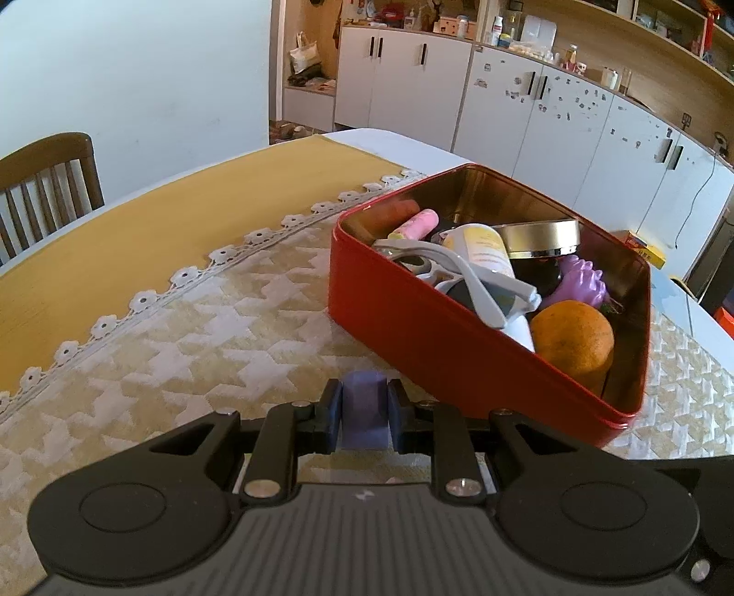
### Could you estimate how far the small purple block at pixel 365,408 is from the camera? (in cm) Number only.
12.6

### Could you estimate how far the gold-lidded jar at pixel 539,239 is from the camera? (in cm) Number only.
20.9

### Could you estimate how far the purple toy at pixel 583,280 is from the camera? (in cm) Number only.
19.0

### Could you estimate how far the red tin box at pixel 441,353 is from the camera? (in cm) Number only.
15.9

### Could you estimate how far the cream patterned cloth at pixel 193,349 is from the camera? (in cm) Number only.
18.5

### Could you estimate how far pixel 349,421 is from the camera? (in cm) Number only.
12.5

